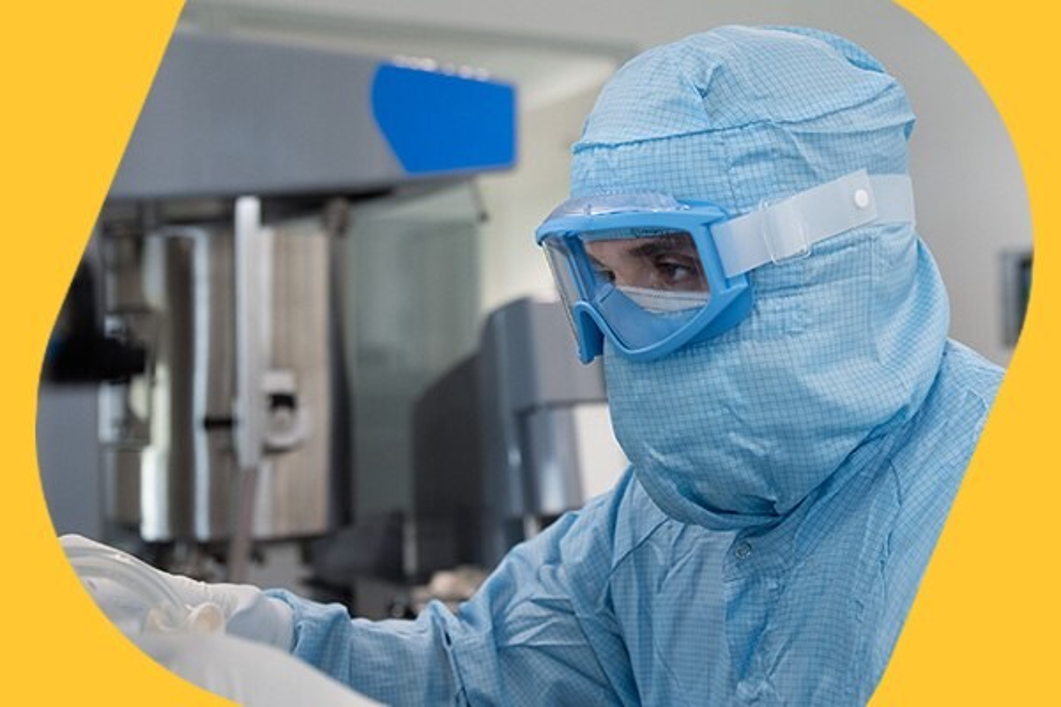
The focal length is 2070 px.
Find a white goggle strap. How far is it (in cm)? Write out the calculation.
Pixel: (812, 220)
Edges: (718, 251), (911, 186)
Apparent size = √((911 − 718)² + (251 − 186)²) = 204 px
True size ≈ 14.0 cm
Depth = focal length × true size / apparent size = 2070 × 14.0 / 204 = 142.1 cm
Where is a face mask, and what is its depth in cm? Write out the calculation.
Pixel: (664, 299)
Edges: (618, 288), (706, 303)
Apparent size = √((706 − 618)² + (303 − 288)²) = 89 px
True size ≈ 6.4 cm
Depth = focal length × true size / apparent size = 2070 × 6.4 / 89 = 148.9 cm
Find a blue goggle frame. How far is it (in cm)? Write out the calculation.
Pixel: (626, 310)
Edges: (557, 274), (752, 297)
Apparent size = √((752 − 557)² + (297 − 274)²) = 196 px
True size ≈ 13.6 cm
Depth = focal length × true size / apparent size = 2070 × 13.6 / 196 = 143.6 cm
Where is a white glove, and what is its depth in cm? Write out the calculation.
Pixel: (174, 598)
Edges: (68, 557), (294, 633)
Apparent size = √((294 − 68)² + (633 − 557)²) = 238 px
True size ≈ 14.8 cm
Depth = focal length × true size / apparent size = 2070 × 14.8 / 238 = 128.7 cm
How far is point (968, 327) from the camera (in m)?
1.581
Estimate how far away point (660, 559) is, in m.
1.627
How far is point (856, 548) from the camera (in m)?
1.456
